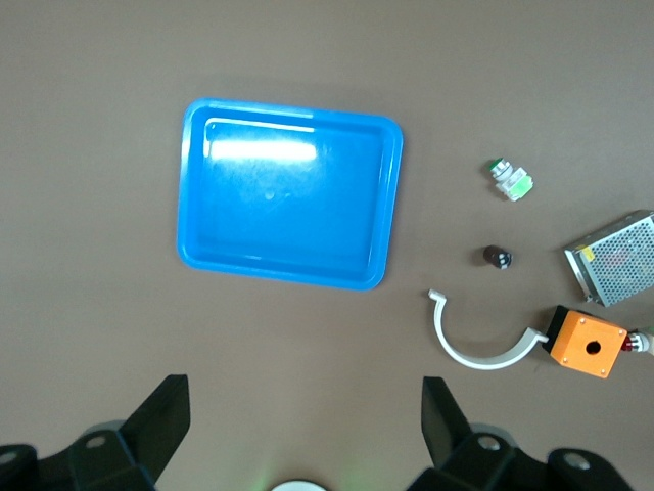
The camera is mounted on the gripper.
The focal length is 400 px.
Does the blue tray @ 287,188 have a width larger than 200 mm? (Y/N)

Y

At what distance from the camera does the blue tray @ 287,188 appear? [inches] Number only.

24.7

